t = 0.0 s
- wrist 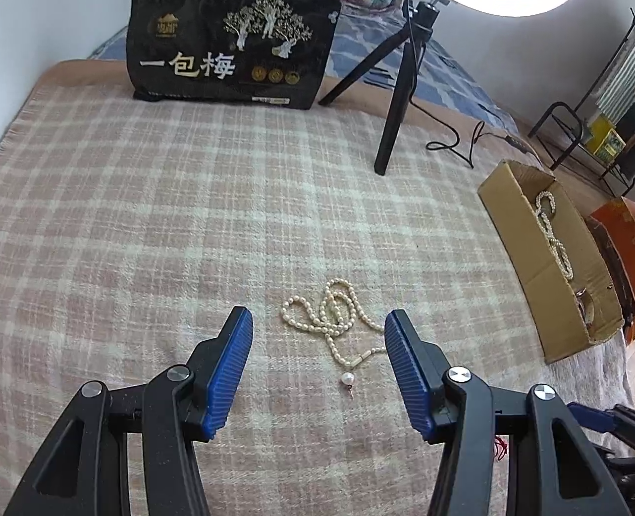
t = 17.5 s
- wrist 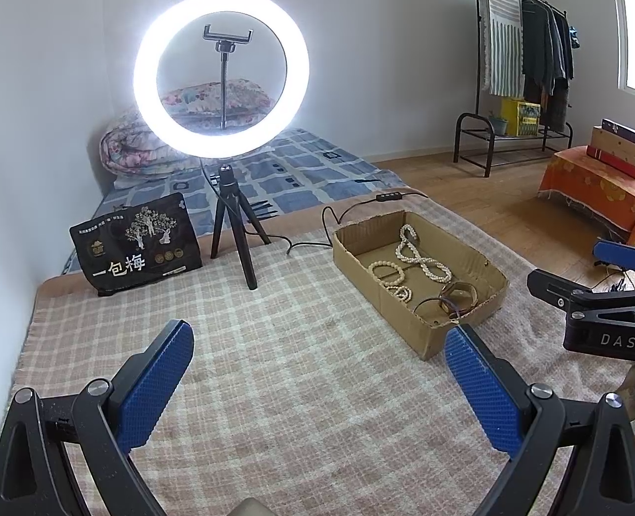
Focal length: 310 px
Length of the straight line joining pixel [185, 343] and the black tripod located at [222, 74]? roughly 15.7 in
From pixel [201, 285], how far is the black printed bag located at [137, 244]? roughly 5.5 in
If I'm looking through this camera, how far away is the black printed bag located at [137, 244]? roughly 18.9 in
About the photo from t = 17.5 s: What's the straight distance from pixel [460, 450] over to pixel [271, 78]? roughly 68.3 in
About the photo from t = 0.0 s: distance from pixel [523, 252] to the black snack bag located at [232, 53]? roughly 15.7 in
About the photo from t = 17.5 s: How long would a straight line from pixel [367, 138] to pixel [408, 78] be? roughly 20.6 in
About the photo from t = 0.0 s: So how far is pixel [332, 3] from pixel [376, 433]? roughly 15.8 in
